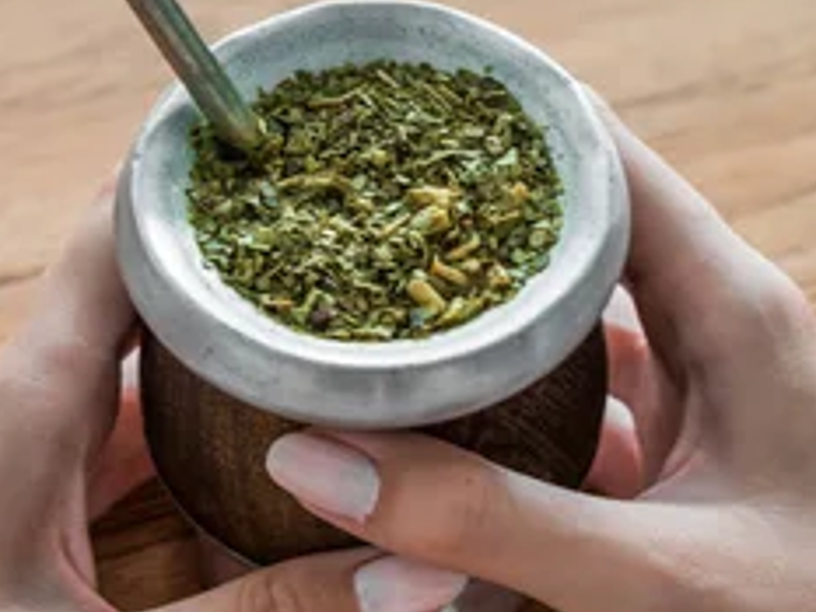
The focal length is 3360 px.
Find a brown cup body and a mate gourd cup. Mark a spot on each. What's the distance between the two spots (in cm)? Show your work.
Brown cup body: at (274, 519), depth ~ 60.4 cm
Mate gourd cup: at (365, 386), depth ~ 55.9 cm
Gap in the image plane ~ 3.1 cm
Depth gap = 60.4 - 55.9 = 4.5 cm
Straight-line distance = sqrt(gap in the image plane**2 + depth gap**2) = sqrt(3.1**2 + 4.5**2) = 5.5 cm
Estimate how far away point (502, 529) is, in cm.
57.8
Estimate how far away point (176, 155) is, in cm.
59.8
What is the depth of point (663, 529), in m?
0.597
